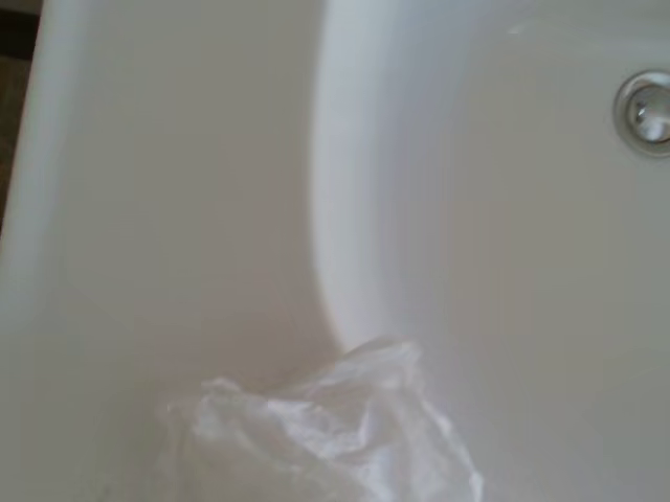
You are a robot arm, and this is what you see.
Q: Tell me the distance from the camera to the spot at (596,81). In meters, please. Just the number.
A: 0.373
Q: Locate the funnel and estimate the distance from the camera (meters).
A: no funnel in view
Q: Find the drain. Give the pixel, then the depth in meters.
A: (649,110), 0.374 m
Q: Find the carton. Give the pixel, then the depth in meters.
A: not in view
